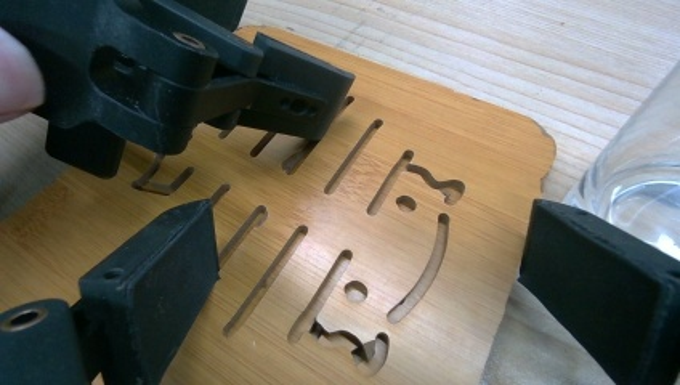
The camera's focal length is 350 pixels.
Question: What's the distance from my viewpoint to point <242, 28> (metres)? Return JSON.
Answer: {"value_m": 0.173}

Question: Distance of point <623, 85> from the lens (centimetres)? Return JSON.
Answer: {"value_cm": 14.9}

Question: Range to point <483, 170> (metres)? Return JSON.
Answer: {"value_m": 0.115}

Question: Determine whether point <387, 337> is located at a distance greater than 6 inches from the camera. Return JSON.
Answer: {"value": false}

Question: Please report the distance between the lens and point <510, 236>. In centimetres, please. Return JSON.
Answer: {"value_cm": 10.1}

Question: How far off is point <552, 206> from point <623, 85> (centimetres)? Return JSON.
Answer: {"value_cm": 11.0}

